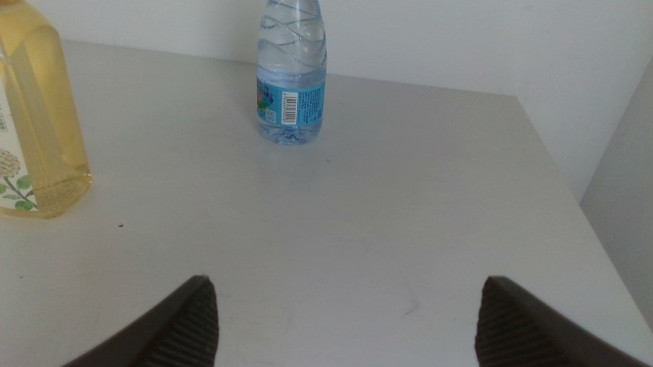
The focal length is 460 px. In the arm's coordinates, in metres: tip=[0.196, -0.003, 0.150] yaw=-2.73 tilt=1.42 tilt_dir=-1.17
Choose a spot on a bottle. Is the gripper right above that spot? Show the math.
Bottle: at (291, 72)
Going straight down, the gripper lands: below the picture
Offset right in the picture ≈ -0.036 m
Offset up in the picture ≈ 0.309 m
Picture right, in the arm's axes = (cos(yaw), sin(yaw)) = (cos(-2.73), sin(-2.73)) = (-0.916, -0.400)
Picture up, in the arm's axes = (-sin(yaw), cos(yaw)) = (0.400, -0.916)
Move = offset right × picture right + offset up × picture up = -0.036 × (-0.916, -0.400) + 0.309 × (0.400, -0.916) = (0.157, -0.269) m
New position = tip + move = (0.196, -0.003) + (0.157, -0.269) = (0.353, -0.272) m
Distance to move = √(0.157² + (-0.269)²) = 0.311 m
Lined up (within 0.02 m)? 0.311 ≥ 0.02, so no
